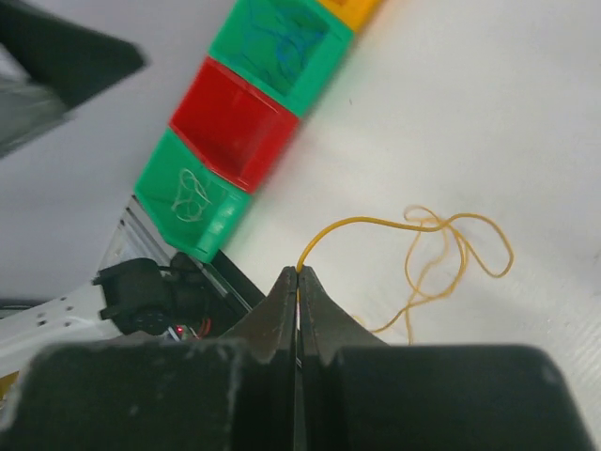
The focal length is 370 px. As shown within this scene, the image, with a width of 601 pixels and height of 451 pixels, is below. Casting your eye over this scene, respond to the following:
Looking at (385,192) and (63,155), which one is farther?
(63,155)

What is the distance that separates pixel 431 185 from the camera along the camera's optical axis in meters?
0.39

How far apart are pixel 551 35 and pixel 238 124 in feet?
1.36

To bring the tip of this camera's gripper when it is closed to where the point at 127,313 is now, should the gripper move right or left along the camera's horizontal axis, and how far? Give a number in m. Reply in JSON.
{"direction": "left", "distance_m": 0.201}

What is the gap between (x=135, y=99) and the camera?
0.64 m

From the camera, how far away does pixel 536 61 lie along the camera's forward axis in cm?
34.8

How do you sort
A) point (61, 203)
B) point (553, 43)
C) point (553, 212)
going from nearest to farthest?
point (553, 212)
point (553, 43)
point (61, 203)

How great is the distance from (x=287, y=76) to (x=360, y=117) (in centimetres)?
15.4

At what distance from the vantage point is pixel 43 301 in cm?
72.1

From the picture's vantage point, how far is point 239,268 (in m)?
0.53

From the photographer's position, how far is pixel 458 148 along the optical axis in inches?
14.82

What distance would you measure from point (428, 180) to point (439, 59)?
14.1 cm

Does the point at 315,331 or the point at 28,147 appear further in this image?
the point at 28,147

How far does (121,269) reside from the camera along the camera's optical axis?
45.3cm

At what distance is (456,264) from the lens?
35.6 centimetres

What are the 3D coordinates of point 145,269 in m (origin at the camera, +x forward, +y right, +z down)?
(0.462, -0.198, 0.049)

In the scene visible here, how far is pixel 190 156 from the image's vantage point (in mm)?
517

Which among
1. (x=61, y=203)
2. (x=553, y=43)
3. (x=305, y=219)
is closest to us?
(x=553, y=43)

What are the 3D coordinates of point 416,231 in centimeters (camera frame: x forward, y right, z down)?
(38.7, 12.1, 0.1)

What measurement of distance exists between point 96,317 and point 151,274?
0.08 metres

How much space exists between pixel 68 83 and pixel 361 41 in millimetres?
370

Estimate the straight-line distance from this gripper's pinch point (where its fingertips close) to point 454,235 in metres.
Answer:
0.26

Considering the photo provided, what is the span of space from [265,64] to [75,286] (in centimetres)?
58.4

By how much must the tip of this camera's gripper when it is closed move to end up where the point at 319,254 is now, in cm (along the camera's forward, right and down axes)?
(30.4, 2.4, 1.1)

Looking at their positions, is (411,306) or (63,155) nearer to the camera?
(411,306)

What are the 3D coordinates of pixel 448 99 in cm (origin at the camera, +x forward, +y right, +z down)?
(39.3, 15.9, -14.2)

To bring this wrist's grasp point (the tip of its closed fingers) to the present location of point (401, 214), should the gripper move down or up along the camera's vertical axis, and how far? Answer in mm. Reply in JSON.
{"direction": "up", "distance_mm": 35}
